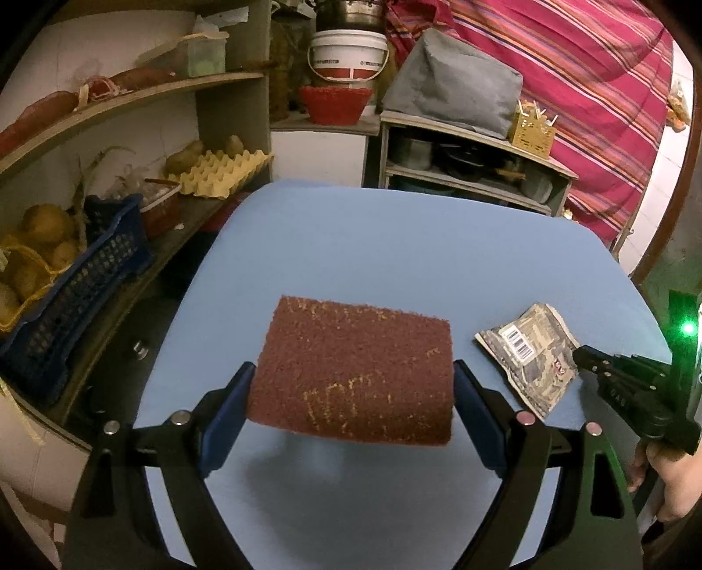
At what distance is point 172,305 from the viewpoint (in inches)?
20.49

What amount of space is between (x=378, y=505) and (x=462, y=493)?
0.189 feet

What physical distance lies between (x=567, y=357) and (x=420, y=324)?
203mm

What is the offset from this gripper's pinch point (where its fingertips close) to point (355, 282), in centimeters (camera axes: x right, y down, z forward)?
(0.4, -4.0, 13.6)

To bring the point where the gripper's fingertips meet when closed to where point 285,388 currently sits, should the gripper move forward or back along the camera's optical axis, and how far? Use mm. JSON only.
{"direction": "back", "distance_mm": 30}

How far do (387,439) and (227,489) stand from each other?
0.412 feet

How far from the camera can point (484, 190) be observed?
88.0cm

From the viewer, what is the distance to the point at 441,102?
30.28 inches

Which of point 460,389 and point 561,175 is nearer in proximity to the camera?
point 460,389

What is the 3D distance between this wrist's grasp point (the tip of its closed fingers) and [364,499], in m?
0.098

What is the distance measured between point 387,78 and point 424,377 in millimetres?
1149

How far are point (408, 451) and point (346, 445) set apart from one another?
4.2 centimetres

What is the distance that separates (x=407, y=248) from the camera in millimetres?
310

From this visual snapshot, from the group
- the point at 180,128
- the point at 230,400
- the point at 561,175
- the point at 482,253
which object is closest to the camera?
the point at 230,400

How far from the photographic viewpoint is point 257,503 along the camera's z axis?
0.401 ft

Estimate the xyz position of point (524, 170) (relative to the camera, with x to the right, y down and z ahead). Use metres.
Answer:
(0.703, -0.477, 0.856)

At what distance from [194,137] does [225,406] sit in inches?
36.89

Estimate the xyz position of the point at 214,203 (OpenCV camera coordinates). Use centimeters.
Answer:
(-31.7, -19.6, 54.4)

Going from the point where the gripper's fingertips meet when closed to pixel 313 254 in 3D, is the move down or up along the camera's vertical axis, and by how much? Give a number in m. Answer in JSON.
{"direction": "up", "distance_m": 0.071}

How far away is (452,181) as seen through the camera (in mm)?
892

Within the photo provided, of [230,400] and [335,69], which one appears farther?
[335,69]

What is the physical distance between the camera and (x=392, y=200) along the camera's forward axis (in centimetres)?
38.7

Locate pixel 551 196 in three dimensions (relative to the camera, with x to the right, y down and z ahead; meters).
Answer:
(0.794, -0.366, 0.811)

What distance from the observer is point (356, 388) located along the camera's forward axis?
0.331 ft

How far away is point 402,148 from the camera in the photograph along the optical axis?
2.909 feet

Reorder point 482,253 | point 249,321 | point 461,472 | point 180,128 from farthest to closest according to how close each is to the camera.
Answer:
point 180,128 → point 482,253 → point 249,321 → point 461,472

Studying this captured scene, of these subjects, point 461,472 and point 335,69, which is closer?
point 461,472
